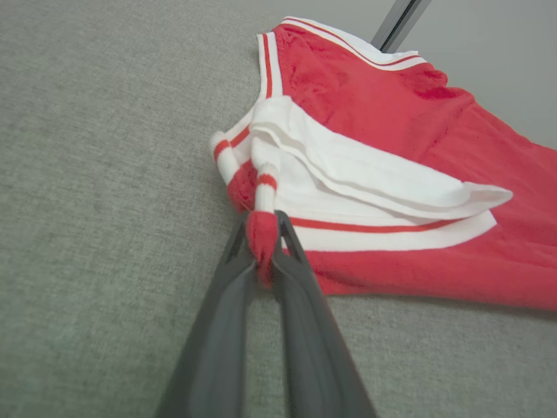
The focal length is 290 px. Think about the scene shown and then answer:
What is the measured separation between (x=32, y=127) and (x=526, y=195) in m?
0.338

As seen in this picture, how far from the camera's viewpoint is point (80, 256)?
95 mm

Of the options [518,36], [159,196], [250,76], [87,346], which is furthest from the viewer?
[518,36]

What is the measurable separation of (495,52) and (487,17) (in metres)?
0.089

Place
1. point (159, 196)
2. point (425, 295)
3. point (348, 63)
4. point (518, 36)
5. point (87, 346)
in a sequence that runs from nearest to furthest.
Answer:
point (87, 346) < point (159, 196) < point (425, 295) < point (348, 63) < point (518, 36)

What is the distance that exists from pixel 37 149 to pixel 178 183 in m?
0.057

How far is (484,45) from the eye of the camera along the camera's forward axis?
0.630 metres

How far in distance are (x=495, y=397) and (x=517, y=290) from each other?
0.189ft

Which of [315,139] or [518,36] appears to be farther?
[518,36]

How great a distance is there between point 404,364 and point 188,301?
0.304ft

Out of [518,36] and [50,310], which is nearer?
[50,310]

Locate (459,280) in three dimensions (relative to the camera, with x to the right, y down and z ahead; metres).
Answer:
(0.090, 0.035, 0.143)

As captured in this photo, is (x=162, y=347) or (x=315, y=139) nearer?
(x=162, y=347)

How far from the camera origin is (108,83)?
14.2cm

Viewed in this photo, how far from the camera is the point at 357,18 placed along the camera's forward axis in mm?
610

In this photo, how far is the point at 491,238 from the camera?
0.582 feet

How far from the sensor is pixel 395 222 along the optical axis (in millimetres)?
153

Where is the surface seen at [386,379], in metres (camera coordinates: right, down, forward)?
(0.042, 0.067, 0.114)

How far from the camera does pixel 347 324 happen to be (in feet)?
0.398

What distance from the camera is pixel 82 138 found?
119 mm

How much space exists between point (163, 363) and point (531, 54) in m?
0.920

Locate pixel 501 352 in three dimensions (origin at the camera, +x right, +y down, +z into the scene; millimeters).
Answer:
(112, 72, 143)

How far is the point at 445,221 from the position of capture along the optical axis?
6.52 inches
